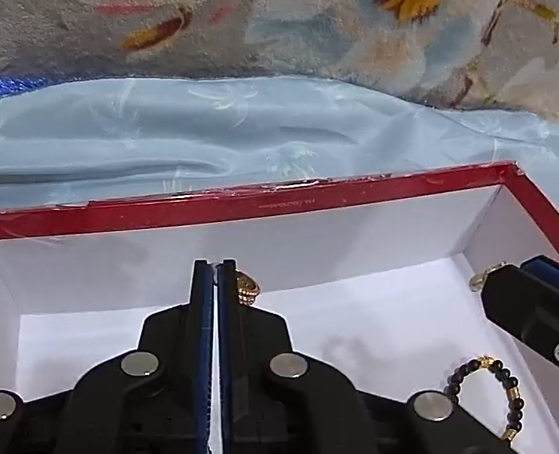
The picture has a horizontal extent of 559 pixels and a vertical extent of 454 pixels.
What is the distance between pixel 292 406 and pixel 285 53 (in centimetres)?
31.2

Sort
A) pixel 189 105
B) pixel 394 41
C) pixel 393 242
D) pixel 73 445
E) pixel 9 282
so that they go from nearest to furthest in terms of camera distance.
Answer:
pixel 73 445 < pixel 9 282 < pixel 393 242 < pixel 189 105 < pixel 394 41

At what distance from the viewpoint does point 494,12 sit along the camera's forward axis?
13.30 inches

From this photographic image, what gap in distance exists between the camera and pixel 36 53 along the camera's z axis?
0.295 meters

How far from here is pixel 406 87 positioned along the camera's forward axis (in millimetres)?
394

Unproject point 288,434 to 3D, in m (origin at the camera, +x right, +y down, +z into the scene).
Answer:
(0.002, 0.036, 0.074)

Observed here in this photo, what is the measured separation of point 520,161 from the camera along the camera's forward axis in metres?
0.366

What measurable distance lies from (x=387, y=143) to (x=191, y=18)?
0.175 meters

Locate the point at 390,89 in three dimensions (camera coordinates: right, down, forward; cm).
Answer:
(10.1, -11.8, 39.1)

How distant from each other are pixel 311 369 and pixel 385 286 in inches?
9.25

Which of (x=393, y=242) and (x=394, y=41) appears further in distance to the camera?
(x=394, y=41)

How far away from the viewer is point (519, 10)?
13.25 inches

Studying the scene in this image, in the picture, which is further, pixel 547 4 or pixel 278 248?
pixel 547 4

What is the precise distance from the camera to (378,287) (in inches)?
12.10

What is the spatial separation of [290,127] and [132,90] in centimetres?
11.9

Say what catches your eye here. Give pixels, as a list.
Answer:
- dark beaded bracelet [490,392]
- small gold ring [247,289]

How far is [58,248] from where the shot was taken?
0.214m

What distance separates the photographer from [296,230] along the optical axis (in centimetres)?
25.4
